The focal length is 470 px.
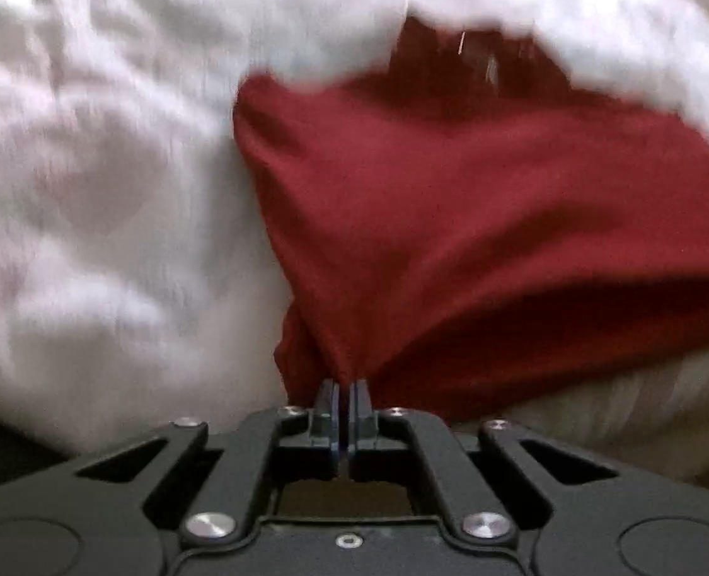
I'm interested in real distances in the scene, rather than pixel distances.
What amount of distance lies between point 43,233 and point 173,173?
0.278 feet

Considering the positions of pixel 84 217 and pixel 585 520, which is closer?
pixel 585 520

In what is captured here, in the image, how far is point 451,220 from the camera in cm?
24.0

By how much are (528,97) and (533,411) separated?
291 mm

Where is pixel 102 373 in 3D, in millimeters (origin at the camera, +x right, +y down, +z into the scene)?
(-115, 39, 189)

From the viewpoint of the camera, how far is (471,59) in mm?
368

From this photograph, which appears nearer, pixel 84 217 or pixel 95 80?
pixel 84 217

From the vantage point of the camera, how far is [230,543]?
5.7cm

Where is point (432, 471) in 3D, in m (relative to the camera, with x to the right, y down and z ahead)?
(0.014, 0.032, 0.076)

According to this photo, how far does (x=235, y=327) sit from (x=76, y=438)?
9.4 cm

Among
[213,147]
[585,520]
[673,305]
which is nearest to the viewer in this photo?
[585,520]

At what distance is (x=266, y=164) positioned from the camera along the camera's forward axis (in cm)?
25.5

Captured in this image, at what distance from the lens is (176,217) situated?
242 mm

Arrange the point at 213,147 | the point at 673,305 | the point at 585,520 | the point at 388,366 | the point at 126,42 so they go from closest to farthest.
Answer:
the point at 585,520 < the point at 388,366 < the point at 673,305 < the point at 213,147 < the point at 126,42

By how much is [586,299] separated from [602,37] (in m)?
0.485

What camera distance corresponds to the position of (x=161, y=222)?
0.238 m

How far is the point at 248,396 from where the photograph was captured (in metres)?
0.197

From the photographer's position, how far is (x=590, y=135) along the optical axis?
0.330 metres

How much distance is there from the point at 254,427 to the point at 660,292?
0.232 metres

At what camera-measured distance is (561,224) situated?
9.78 inches

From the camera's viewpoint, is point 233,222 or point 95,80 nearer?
point 233,222

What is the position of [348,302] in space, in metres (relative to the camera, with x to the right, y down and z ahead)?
(-0.003, 0.006, 0.197)

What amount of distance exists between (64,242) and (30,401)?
0.292ft
